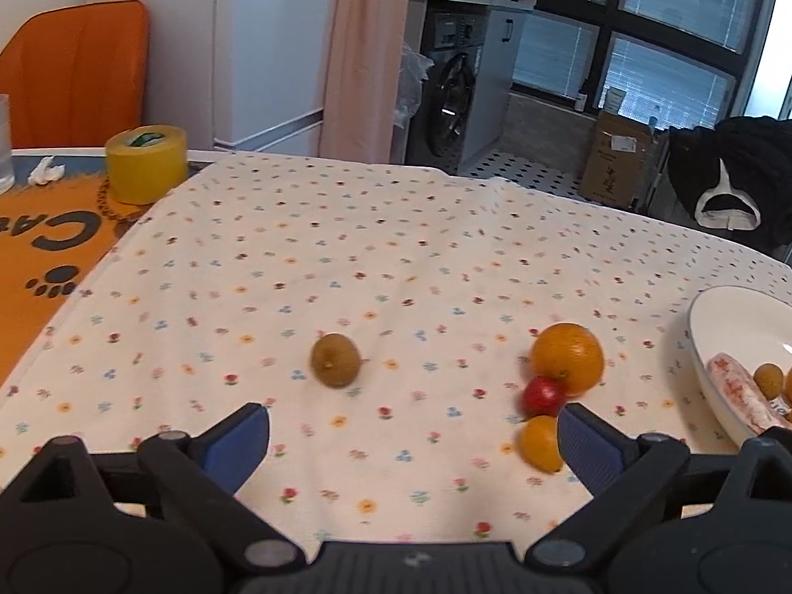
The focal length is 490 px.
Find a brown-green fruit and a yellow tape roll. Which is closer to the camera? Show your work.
Brown-green fruit: at (335, 359), depth ≈ 25.2 cm
Yellow tape roll: at (147, 164), depth ≈ 37.4 cm
Compare the depths: 25.2 < 37.4
Answer: brown-green fruit
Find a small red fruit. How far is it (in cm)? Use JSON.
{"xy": [543, 395], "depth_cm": 25.2}
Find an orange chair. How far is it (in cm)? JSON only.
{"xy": [71, 70], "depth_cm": 76.3}
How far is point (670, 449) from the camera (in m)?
0.086
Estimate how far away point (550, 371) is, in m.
0.263
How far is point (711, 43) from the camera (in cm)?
203.7
